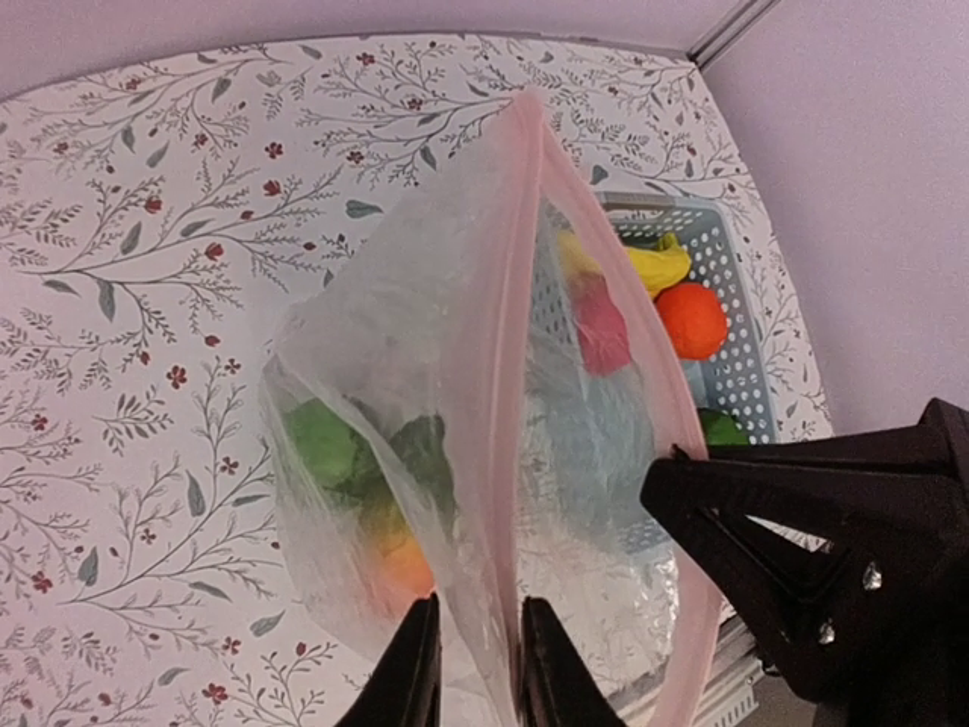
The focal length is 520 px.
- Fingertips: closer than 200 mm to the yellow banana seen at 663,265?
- no
